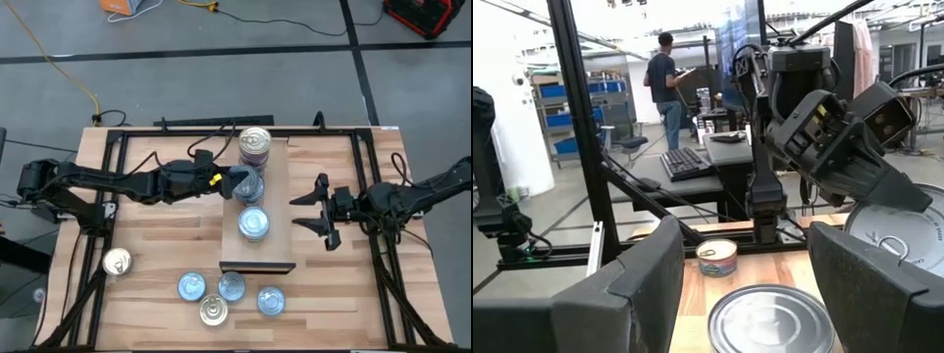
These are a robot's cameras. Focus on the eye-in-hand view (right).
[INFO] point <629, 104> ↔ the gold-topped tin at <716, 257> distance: 5.053 m
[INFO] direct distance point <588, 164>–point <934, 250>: 0.619 m
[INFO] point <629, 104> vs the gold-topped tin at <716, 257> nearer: The gold-topped tin at <716, 257>
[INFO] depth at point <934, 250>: 0.222 m
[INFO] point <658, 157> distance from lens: 1.553 m
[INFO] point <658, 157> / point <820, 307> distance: 1.379 m
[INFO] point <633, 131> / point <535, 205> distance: 1.890 m
